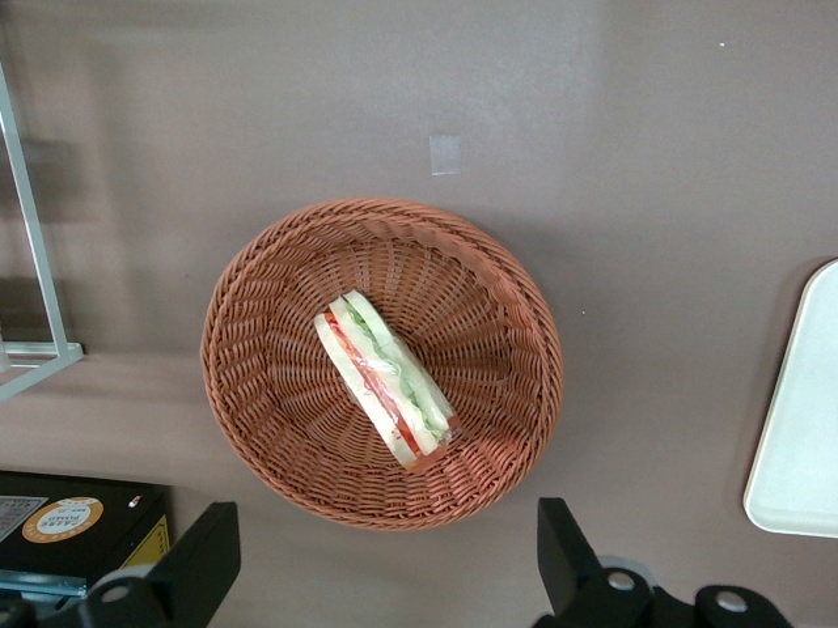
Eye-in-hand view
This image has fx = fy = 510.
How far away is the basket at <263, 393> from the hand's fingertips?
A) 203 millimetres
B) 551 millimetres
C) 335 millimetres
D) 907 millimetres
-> C) 335 millimetres
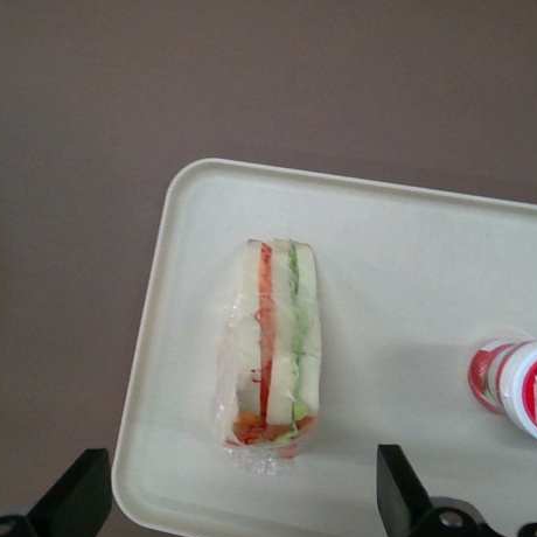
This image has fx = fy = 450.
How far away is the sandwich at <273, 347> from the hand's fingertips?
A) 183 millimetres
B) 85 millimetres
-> B) 85 millimetres
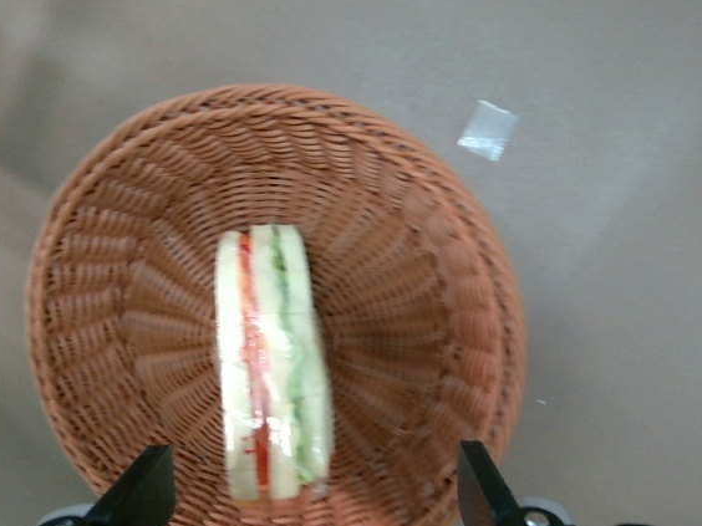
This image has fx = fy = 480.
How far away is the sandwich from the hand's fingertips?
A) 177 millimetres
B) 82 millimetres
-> B) 82 millimetres
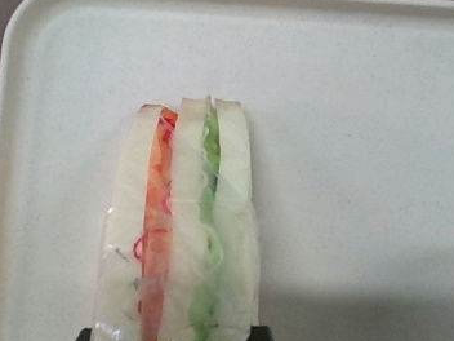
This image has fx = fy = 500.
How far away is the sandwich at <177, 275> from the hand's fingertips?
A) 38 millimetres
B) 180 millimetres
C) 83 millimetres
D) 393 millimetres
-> A) 38 millimetres
